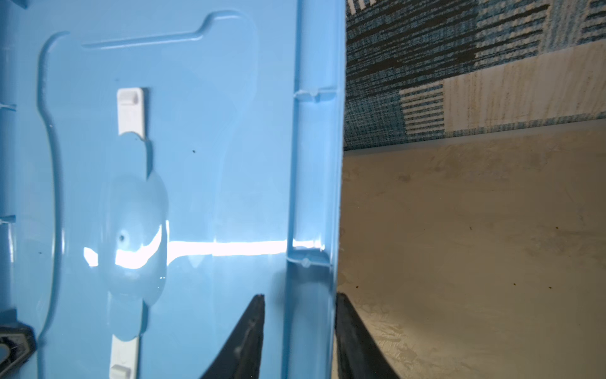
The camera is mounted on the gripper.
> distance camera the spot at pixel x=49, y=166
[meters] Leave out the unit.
0.14
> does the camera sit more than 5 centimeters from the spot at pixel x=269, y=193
yes
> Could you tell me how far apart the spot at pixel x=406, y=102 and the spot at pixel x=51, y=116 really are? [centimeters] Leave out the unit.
48
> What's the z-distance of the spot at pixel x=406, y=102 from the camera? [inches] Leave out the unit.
16
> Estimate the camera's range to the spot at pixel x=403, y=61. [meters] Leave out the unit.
0.36
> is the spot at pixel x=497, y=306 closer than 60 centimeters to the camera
yes
